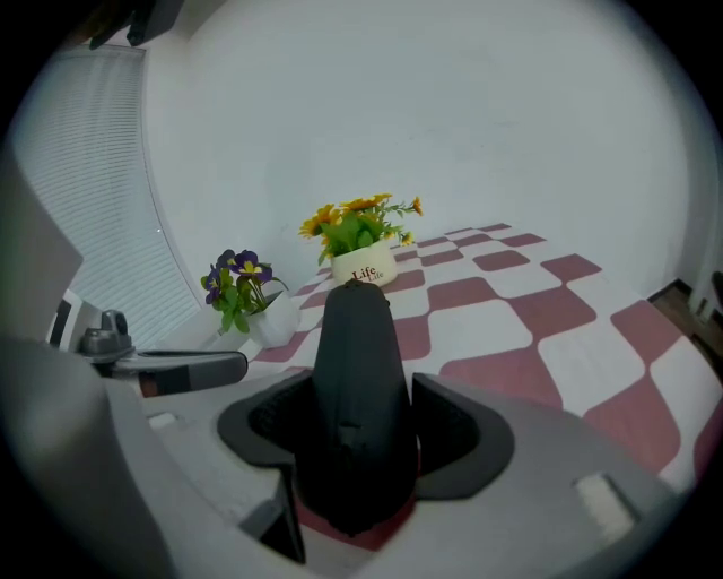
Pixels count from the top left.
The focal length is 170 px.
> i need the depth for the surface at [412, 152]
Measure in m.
From the viewpoint of this photo, the surface at [412, 152] is 0.414 meters away.
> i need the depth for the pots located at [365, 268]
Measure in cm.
The camera is separated from the pots located at [365, 268] by 28.3 centimeters.
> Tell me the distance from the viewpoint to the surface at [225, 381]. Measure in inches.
The range from the camera to the surface at [225, 381] is 4.7 inches.
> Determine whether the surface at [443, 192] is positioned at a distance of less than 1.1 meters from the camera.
Yes.
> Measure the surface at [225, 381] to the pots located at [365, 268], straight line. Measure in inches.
The straight-line distance between the surface at [225, 381] and the pots located at [365, 268] is 9.5 inches.
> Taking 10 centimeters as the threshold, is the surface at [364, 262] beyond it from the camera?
Yes.
